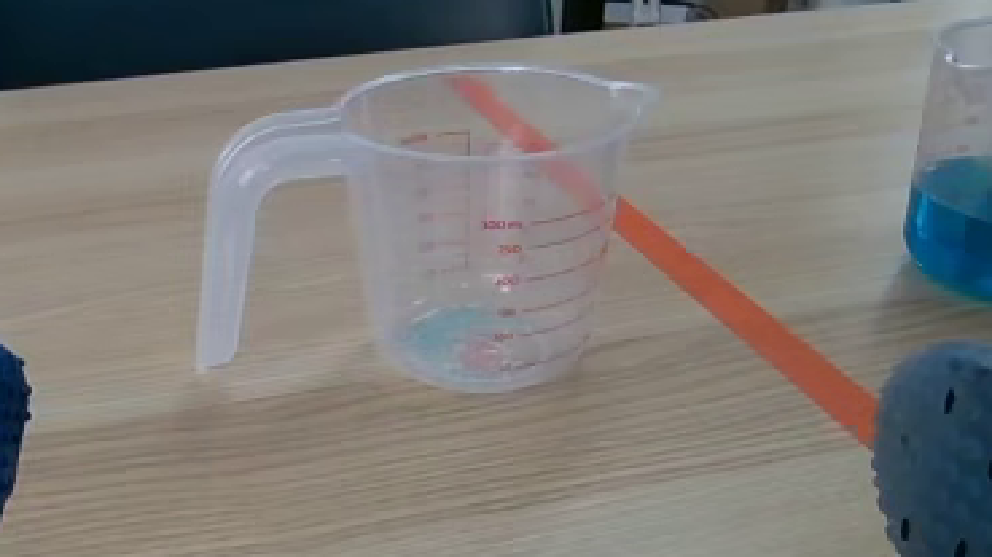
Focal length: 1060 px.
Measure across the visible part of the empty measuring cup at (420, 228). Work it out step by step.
Actual span ≈ 10.6 cm
Endpoints: (407, 372), (436, 67)
Span in pixels = √((436 − 407)² + (372 − 67)²) = 306 px
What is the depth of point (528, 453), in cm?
32.0
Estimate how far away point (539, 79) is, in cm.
35.3
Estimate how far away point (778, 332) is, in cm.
37.6
